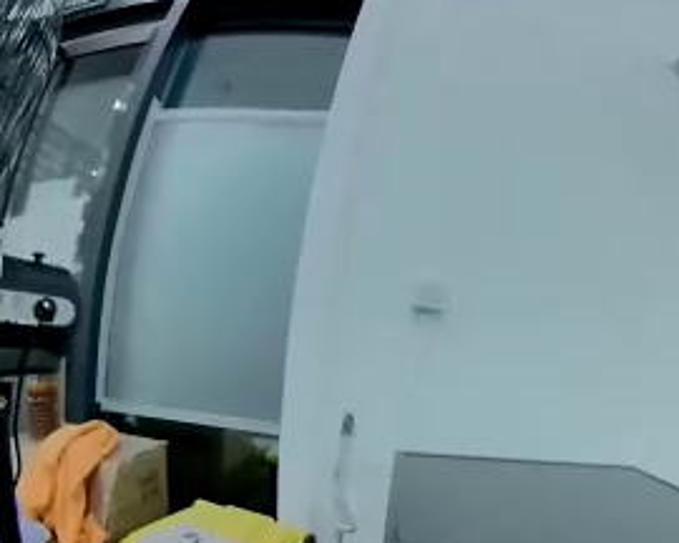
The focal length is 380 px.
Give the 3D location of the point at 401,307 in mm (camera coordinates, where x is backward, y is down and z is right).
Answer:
(-1076, 98, 167)

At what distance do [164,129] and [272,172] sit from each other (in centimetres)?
58.1

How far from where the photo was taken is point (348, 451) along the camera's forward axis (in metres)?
0.569

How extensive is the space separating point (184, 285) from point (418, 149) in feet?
3.304

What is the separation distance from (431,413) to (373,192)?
0.660 m

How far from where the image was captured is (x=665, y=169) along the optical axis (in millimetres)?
1060

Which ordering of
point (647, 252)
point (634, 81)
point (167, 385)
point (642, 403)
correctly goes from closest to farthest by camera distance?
point (642, 403) < point (647, 252) < point (634, 81) < point (167, 385)

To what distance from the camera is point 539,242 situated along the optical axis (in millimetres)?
1058

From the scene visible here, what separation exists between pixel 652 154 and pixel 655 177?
3.53 inches

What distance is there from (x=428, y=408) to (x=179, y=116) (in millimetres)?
1621

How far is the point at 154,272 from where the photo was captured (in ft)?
5.335

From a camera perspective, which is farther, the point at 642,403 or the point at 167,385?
the point at 167,385

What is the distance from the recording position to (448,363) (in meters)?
1.017

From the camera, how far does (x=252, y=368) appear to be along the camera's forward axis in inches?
57.72

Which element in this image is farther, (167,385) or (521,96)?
(167,385)

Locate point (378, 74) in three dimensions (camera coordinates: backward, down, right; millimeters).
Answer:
(-1261, -635, 92)

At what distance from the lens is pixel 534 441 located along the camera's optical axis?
0.918 meters

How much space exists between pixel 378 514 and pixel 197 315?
1.024 metres

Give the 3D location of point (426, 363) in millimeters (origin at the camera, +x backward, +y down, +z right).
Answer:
(-1028, 249, 233)

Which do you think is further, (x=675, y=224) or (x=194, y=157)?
(x=194, y=157)

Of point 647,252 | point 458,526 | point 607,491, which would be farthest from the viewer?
point 647,252

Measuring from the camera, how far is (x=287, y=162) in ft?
5.340

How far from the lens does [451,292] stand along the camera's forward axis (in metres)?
1.064
